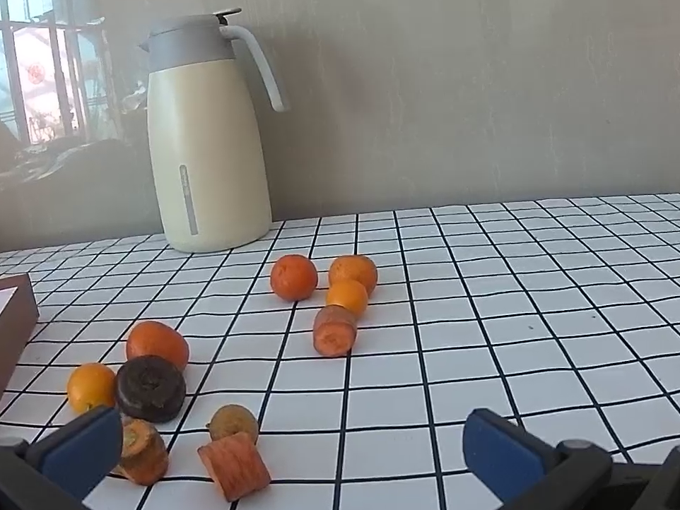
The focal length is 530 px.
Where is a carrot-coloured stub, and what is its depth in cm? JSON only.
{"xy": [230, 460], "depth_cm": 22.4}
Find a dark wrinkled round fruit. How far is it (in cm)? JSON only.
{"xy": [148, 386], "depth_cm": 29.2}
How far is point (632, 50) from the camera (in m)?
0.552
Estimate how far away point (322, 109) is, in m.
0.649
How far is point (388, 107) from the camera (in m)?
0.637
